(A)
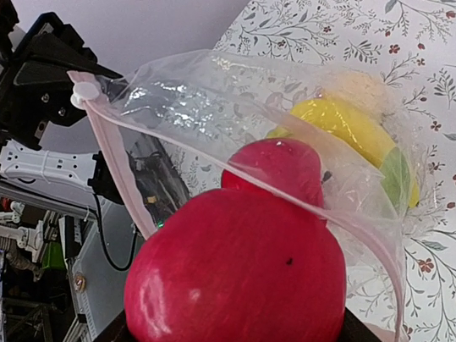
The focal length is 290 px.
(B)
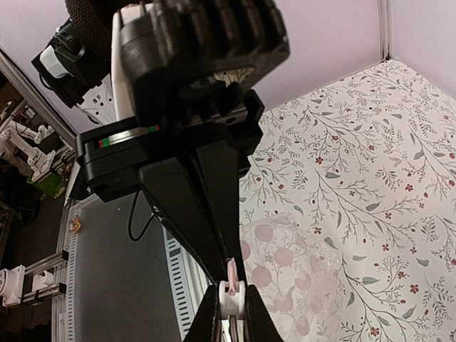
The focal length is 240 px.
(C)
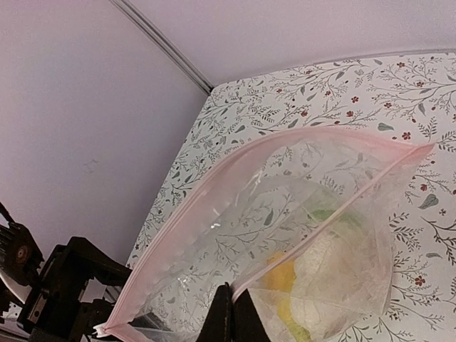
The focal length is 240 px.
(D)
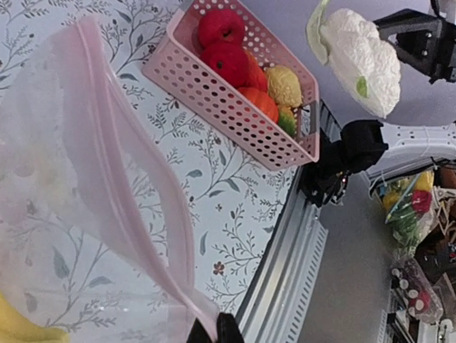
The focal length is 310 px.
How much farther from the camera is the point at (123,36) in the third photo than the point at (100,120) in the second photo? 23.5 centimetres
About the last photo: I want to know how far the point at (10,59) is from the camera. Roughly 26.2 centimetres
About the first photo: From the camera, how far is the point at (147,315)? Roughly 6.6 centimetres
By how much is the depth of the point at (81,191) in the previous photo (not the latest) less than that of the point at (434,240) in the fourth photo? 279.7 centimetres
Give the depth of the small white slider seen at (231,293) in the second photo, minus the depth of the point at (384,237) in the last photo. -72.6 centimetres
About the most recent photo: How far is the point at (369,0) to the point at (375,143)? Roughly 32.3 centimetres
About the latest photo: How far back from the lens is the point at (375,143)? Roughly 51.1 centimetres
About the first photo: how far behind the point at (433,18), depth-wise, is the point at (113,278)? Roughly 33.4 centimetres
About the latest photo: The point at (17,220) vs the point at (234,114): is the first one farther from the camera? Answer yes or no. No
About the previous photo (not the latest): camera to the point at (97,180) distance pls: Roughly 60.6 centimetres
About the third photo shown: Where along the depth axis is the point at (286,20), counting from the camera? Roughly 50.6 centimetres
